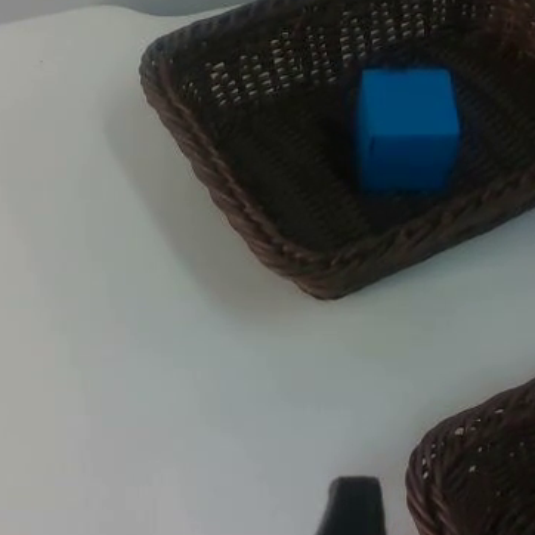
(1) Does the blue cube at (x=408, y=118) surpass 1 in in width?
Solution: yep
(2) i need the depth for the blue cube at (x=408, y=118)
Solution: I'd say 19.5 in.
